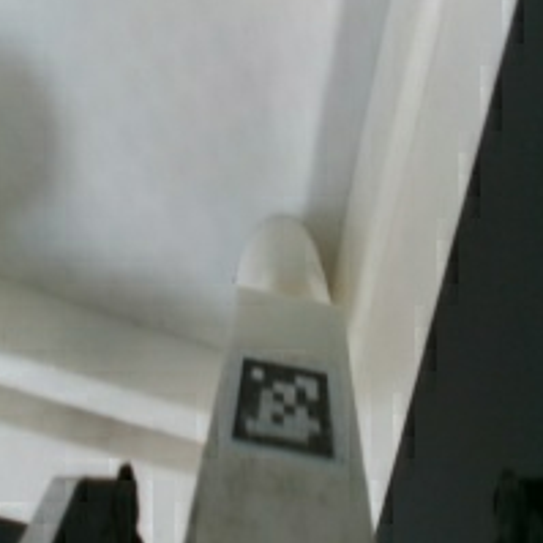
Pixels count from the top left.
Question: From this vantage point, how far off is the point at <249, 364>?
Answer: 10 centimeters.

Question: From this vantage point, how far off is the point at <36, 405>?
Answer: 14 centimeters.

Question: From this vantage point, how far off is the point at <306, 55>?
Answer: 14 centimeters.

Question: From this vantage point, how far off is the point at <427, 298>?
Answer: 14 centimeters.

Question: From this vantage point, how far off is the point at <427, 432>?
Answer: 18 centimeters.

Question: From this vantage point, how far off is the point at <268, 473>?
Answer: 8 centimeters.

